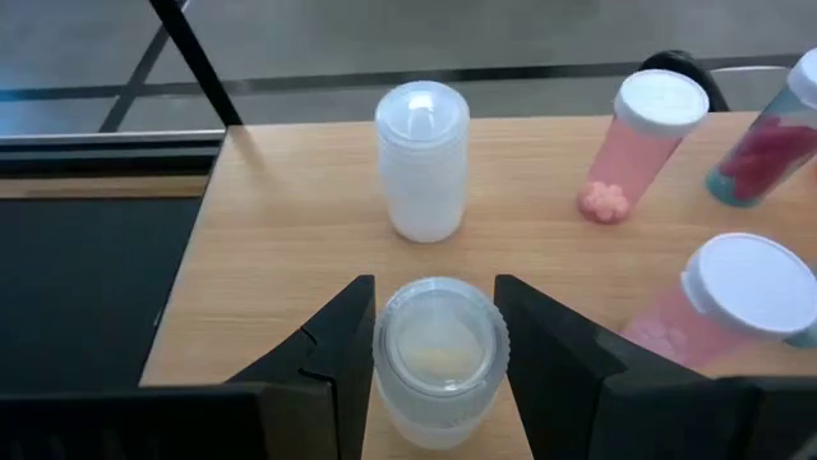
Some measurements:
To move the view from the pink bottle located at 661,101 over to the white bottle located at 421,114, should the frame pan left or right?
Answer: Left.
In the camera's view, should the gripper head right or left to get from the white bottle located at 421,114 to the pink bottle located at 661,101?
Answer: Right.
